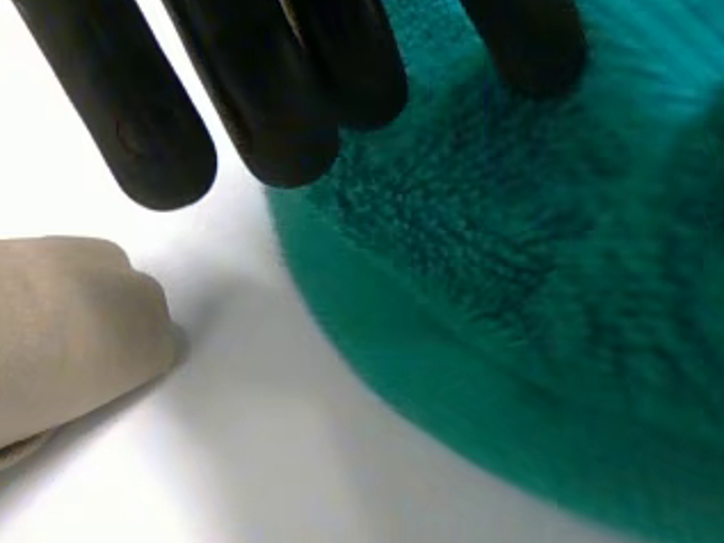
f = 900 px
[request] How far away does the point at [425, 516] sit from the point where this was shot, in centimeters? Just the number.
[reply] 12.3
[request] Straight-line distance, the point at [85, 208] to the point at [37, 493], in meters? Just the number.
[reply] 0.098
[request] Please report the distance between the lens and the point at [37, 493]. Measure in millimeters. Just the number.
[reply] 156
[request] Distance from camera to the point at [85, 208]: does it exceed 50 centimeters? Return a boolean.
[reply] false
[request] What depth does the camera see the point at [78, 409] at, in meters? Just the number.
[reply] 0.159
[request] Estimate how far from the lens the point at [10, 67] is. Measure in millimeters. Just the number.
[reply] 388
